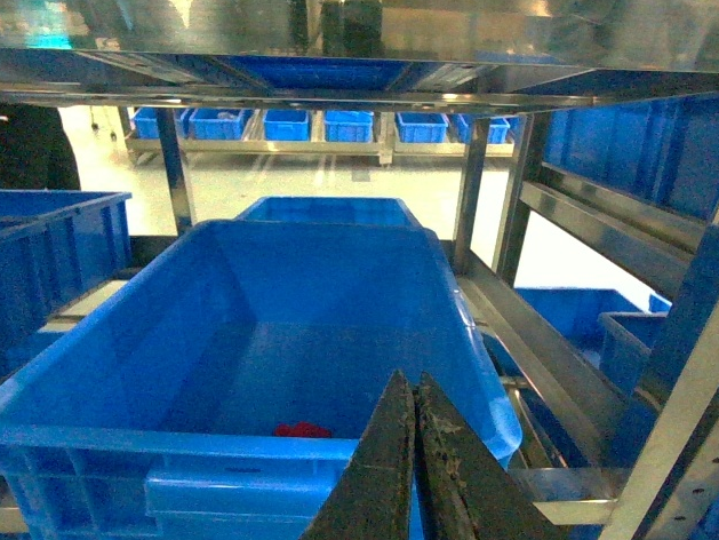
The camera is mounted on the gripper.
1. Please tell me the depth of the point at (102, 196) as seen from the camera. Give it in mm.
approximately 1029 millimetres
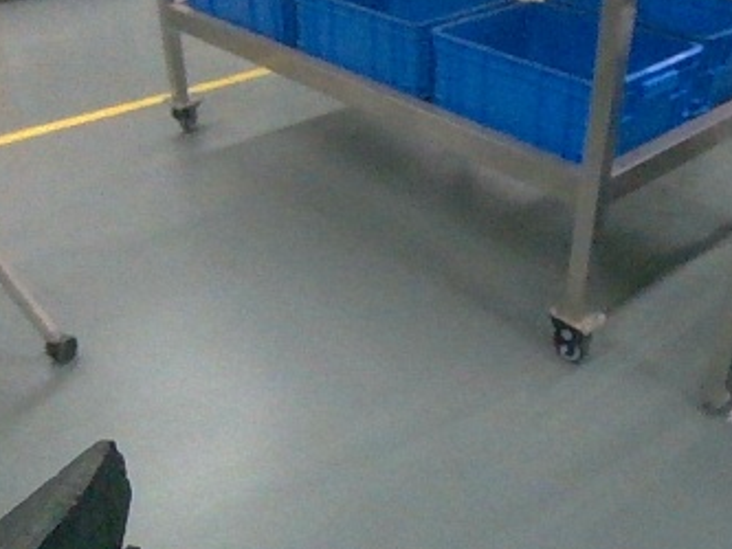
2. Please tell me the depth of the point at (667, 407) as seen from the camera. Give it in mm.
approximately 1586 millimetres
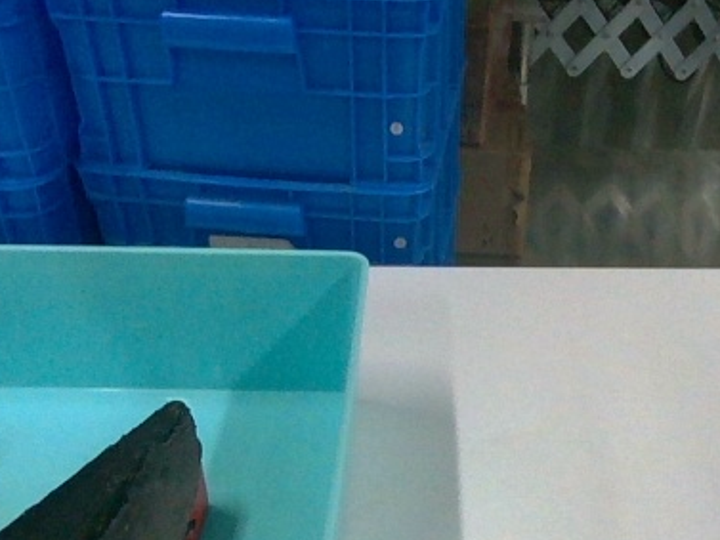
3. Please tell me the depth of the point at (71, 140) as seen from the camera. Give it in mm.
approximately 705 millimetres
